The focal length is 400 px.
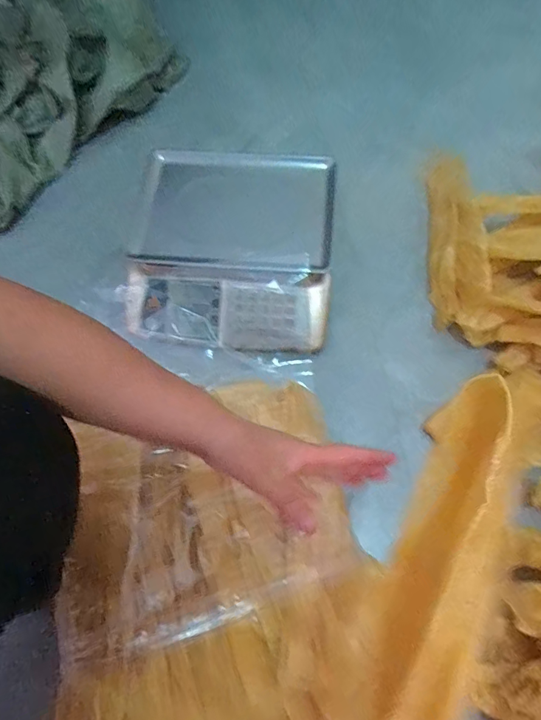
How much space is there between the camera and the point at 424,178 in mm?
800

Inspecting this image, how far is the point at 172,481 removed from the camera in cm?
46.2

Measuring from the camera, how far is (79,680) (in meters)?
0.388

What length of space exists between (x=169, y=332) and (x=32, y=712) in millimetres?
525

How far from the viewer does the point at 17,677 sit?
0.493 metres

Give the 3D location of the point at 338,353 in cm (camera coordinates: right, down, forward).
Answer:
(11.7, -1.2, 68.3)

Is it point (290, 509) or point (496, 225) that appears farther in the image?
point (496, 225)

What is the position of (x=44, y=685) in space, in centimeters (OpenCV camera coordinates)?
(-28.2, 40.6, 49.9)

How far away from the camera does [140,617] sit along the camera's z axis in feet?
1.331

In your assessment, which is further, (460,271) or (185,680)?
(460,271)

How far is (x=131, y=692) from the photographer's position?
0.391 meters

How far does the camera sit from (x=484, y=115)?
2.935 ft

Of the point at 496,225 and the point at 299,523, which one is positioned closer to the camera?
the point at 299,523

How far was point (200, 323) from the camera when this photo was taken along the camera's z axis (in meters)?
0.670

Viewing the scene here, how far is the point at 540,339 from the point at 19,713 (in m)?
0.835

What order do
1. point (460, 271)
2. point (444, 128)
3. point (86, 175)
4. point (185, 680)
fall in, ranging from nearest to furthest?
point (185, 680) < point (460, 271) < point (86, 175) < point (444, 128)

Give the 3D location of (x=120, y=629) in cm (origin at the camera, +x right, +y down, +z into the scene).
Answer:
(-15.0, 27.0, 39.9)

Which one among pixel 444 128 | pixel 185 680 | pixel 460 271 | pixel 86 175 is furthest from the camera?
pixel 444 128

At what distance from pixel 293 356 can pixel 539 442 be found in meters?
0.370

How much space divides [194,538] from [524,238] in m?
0.676

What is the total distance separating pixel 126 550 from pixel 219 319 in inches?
14.43

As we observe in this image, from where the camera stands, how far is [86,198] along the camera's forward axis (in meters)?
0.833

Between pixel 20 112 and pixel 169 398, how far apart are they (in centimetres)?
84.4
